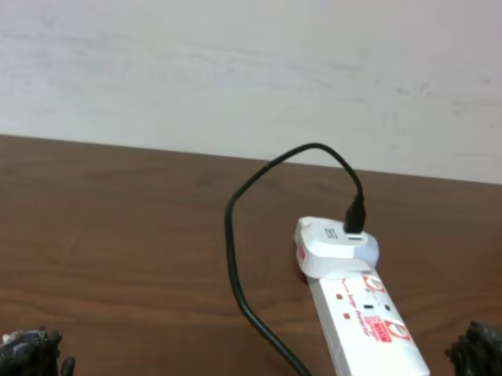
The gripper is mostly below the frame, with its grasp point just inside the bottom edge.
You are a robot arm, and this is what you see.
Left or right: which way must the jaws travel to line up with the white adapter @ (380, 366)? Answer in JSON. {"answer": "right"}
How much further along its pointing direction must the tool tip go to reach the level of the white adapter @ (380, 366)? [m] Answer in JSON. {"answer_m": 0.134}
